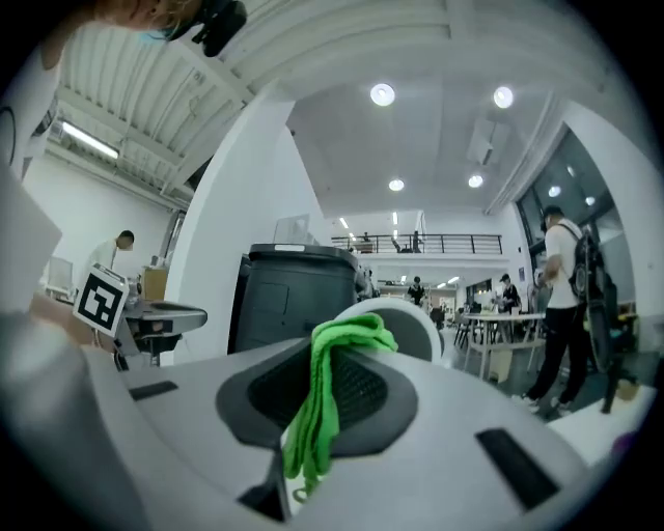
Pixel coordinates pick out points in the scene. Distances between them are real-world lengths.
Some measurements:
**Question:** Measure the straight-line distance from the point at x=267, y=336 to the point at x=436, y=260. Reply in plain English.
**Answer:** It's about 18.0 feet.

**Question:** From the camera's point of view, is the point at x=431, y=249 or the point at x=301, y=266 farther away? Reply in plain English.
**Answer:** Probably the point at x=431, y=249.

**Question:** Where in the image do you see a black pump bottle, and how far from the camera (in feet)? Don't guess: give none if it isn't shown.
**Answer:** none

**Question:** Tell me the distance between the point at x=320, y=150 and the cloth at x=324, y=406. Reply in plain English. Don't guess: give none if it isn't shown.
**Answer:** I'd say 17.5 feet.

